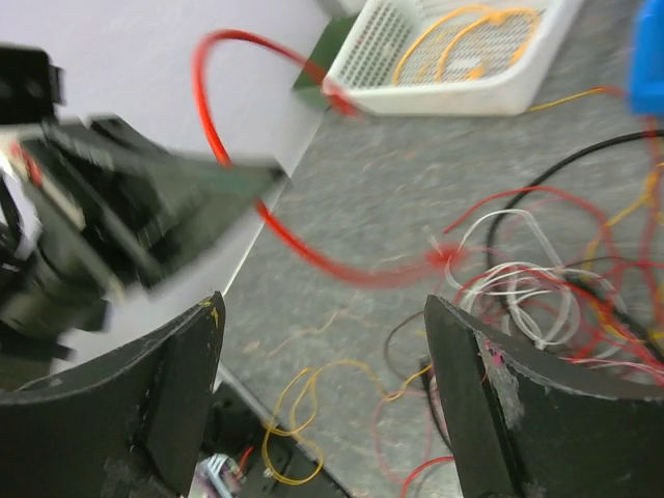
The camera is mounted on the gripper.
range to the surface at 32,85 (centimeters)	22.5
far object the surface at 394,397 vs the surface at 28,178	surface at 394,397
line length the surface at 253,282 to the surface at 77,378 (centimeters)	67.0
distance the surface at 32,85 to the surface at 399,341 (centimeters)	42.6
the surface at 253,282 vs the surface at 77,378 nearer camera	surface at 77,378
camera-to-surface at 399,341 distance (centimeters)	49.9
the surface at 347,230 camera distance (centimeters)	64.1
